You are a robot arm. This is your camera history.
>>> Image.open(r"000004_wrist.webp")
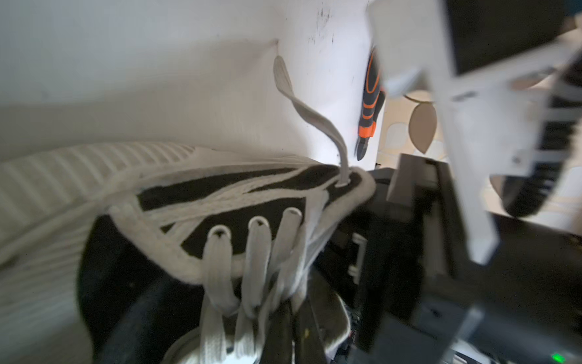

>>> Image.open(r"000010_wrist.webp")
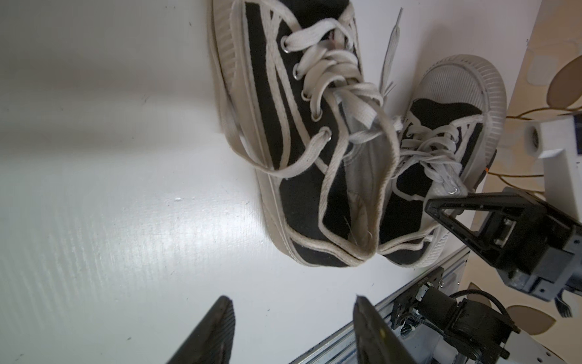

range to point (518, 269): 203 mm
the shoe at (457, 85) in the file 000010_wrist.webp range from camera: 239 mm
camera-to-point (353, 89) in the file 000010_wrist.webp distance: 129 mm
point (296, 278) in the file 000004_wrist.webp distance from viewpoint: 81 mm
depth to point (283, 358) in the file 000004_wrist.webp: 63 mm
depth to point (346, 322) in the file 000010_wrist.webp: 347 mm
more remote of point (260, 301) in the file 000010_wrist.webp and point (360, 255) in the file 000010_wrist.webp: point (260, 301) in the file 000010_wrist.webp
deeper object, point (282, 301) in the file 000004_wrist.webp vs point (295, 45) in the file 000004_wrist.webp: point (295, 45) in the file 000004_wrist.webp
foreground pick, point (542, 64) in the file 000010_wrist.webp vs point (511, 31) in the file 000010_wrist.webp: point (511, 31) in the file 000010_wrist.webp
